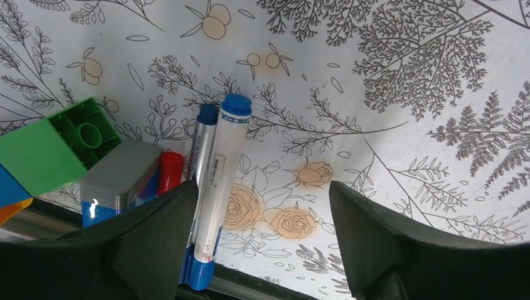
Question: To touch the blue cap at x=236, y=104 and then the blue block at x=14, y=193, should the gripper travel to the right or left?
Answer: left

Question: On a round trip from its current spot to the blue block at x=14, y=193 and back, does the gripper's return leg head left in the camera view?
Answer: no

